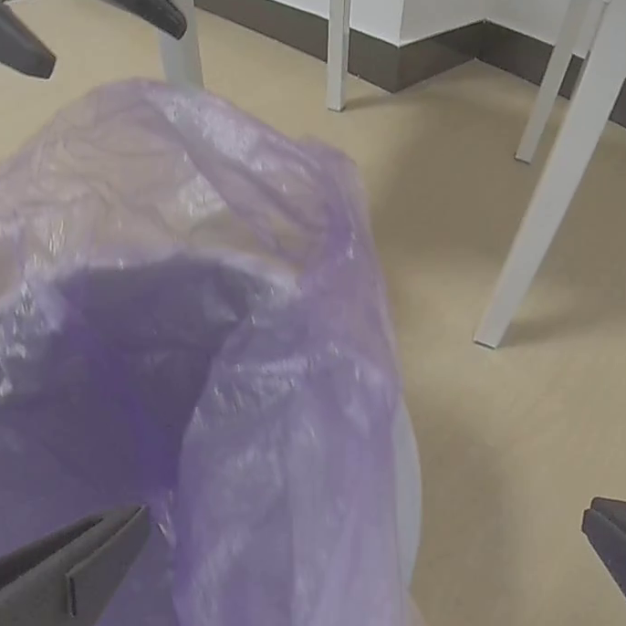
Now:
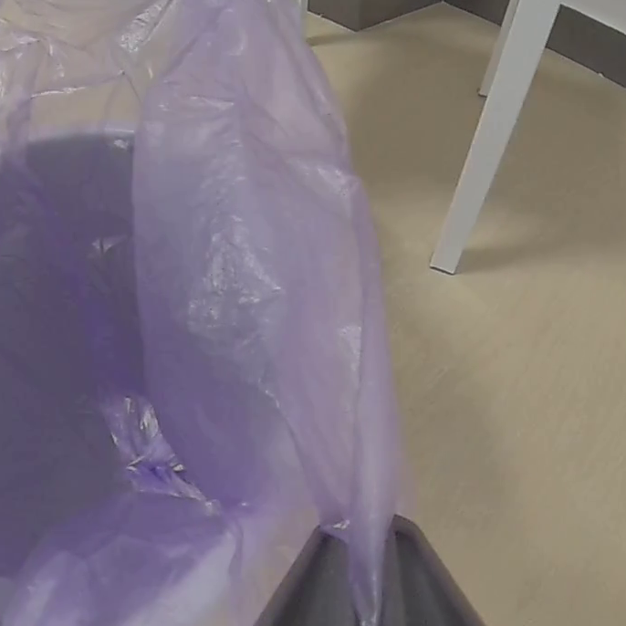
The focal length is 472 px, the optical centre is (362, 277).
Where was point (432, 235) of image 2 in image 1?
[476, 310]
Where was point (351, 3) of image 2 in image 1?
[390, 66]
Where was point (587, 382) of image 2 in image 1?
[623, 454]
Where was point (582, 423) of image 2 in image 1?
[619, 495]
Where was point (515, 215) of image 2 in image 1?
[556, 287]
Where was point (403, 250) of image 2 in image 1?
[448, 324]
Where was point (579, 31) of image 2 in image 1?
hidden
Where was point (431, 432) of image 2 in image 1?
[476, 506]
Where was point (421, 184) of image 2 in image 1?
[463, 255]
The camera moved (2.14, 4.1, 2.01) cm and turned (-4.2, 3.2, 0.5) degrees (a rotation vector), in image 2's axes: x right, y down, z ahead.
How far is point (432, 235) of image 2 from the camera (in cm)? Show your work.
In image 1: (476, 310)
Lens distortion: small
With the camera's turn undone = (476, 310) rotated by (4.2, -3.2, -0.5) degrees = (448, 274)
Parallax in y = 274 − 235 = 39 px
Pixels from centre = 274 − 277 = -3 px
Depth = (focal length × move down − pixels from centre × move ahead) / parallax = (472 × 4.1 − (-3) × 2.01) / 39 = (1935.2 − (-6.03)) / 39 = 1941.23 / 39 = 49.8 cm
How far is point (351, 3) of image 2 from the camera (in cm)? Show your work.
In image 1: (390, 66)
Lens distortion: too large to triangulate
Depth ≈ 75.6 cm
